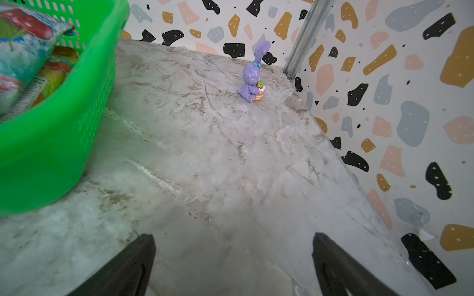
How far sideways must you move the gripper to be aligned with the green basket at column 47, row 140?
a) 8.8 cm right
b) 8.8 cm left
b) 8.8 cm left
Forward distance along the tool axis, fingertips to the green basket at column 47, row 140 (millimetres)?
7 mm
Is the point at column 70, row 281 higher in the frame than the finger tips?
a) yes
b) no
b) no
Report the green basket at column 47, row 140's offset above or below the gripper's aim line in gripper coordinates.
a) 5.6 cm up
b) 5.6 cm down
a) 5.6 cm up
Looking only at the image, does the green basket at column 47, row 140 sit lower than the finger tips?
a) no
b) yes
a) no
